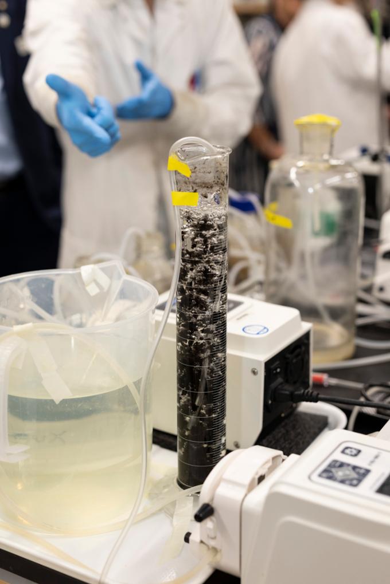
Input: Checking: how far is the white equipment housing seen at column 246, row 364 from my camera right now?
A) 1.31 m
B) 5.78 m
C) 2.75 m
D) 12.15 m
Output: A)
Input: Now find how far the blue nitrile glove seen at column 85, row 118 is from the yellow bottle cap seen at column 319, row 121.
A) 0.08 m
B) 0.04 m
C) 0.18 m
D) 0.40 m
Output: D)
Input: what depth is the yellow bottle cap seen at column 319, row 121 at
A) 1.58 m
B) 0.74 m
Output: A)
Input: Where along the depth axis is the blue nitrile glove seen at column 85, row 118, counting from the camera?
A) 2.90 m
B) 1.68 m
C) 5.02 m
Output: B)
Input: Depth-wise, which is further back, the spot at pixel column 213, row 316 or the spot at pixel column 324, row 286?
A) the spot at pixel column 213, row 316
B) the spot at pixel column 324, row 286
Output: B)
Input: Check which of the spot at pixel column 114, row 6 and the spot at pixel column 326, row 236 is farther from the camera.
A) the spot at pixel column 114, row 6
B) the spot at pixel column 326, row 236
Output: A)
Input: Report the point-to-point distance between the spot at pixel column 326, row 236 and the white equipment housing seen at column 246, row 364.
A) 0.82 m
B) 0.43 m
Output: B)
